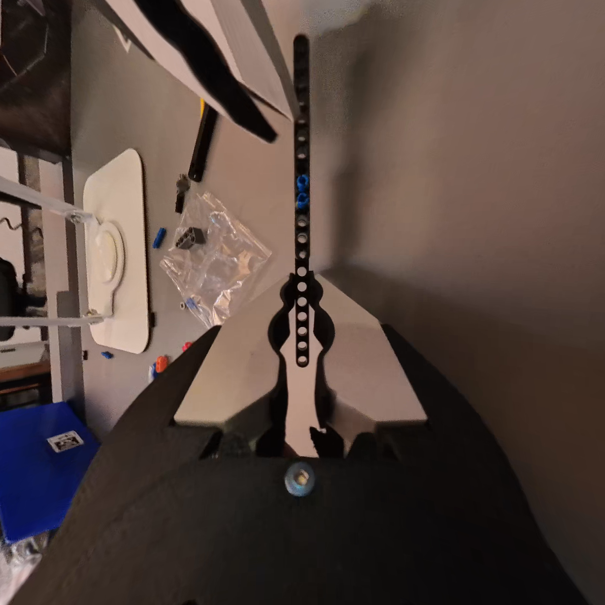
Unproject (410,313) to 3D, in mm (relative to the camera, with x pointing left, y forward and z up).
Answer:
(-55, 129, -6)

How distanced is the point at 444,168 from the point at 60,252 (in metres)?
0.577

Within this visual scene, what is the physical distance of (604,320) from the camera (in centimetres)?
9.2

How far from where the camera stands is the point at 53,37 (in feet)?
1.150

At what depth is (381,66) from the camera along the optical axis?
0.429 feet

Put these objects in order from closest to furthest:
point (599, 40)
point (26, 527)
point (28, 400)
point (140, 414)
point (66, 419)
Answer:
point (140, 414)
point (599, 40)
point (26, 527)
point (66, 419)
point (28, 400)

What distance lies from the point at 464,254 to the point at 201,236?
18.9 centimetres

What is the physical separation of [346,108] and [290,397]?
0.591 ft

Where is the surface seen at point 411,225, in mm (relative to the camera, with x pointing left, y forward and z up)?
(-54, 127, 39)

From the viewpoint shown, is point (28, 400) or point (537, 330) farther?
point (28, 400)

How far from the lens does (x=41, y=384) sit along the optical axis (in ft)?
4.853

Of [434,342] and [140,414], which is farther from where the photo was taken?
[434,342]

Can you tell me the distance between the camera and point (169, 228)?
0.248 meters

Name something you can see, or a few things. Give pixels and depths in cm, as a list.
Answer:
- blue bin (39, 468): 30.7 cm
- white board (118, 249): 29.4 cm
- long black beam (302, 147): 12.3 cm

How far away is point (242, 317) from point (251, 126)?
101mm

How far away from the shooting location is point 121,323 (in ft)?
1.009

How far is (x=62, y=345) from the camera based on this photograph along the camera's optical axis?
17.79 inches

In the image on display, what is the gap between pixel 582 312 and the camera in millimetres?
95
